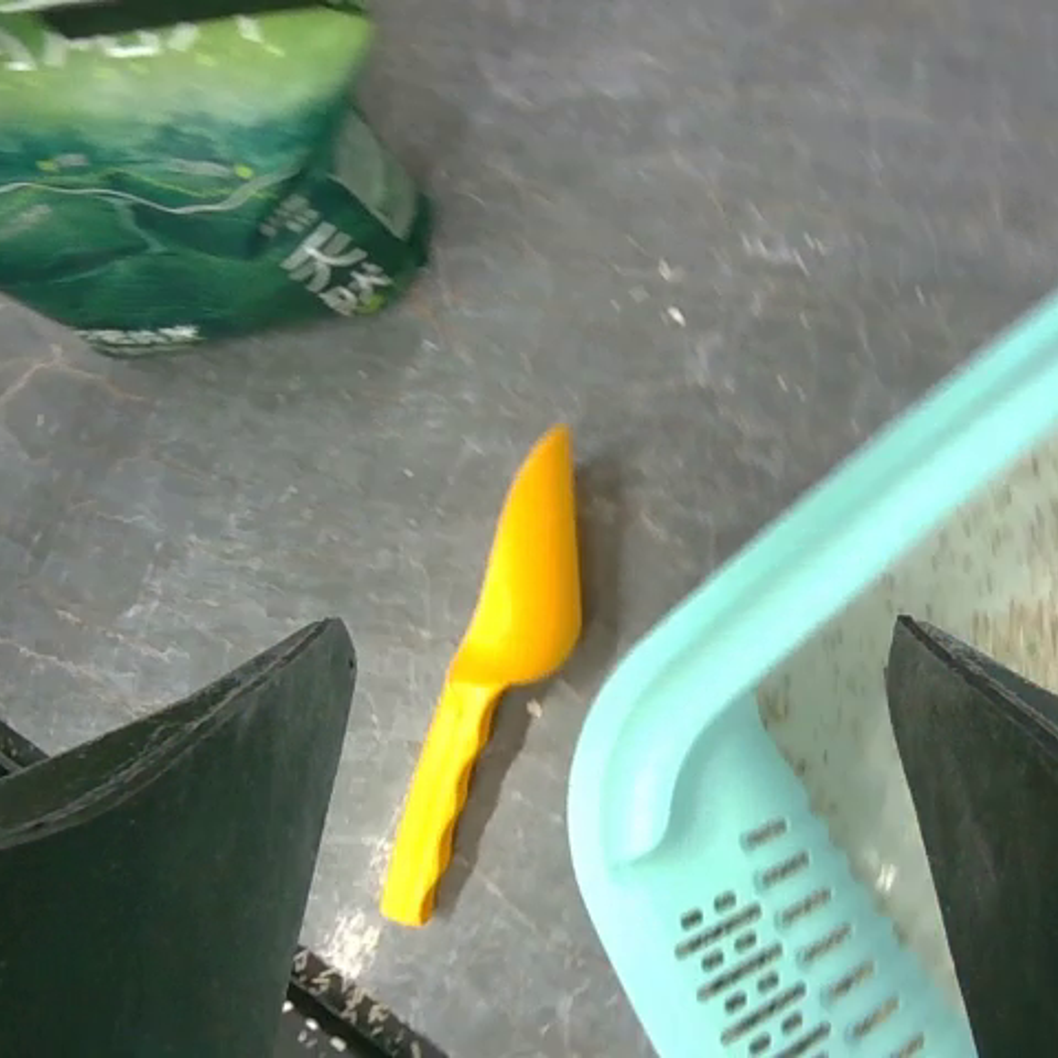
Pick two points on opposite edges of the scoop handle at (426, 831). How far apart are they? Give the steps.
Actual span ≈ 11.0 cm
Edge pixels: (397, 922), (473, 685)
Span in the image = √((473 − 397)² + (922 − 685)²) = 249 px
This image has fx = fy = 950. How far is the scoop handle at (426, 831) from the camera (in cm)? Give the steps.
Depth = focal length × actual span / span in the image = 950 × 11.0 / 249 = 42.0 cm
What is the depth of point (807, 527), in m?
0.340
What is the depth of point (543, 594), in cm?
40.4
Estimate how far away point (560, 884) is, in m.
0.426
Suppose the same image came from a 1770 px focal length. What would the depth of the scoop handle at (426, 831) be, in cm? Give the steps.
Depth = focal length × actual span / span in the image = 1770 × 11.0 / 249 = 78.2 cm
